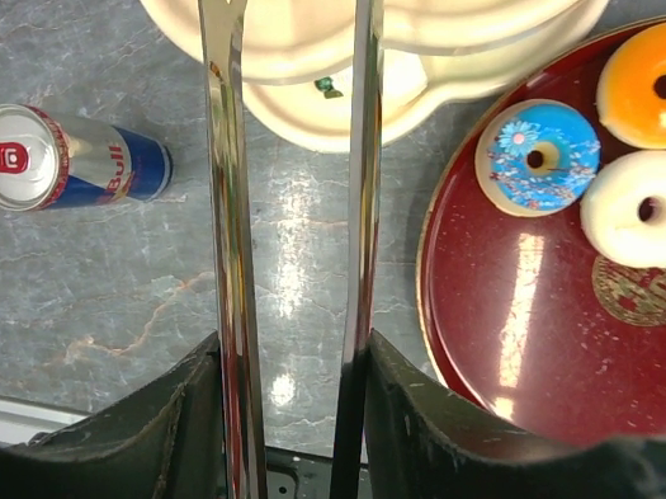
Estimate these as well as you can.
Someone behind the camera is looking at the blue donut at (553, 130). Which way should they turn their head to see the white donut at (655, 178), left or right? right
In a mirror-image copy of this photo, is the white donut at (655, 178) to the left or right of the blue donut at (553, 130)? left
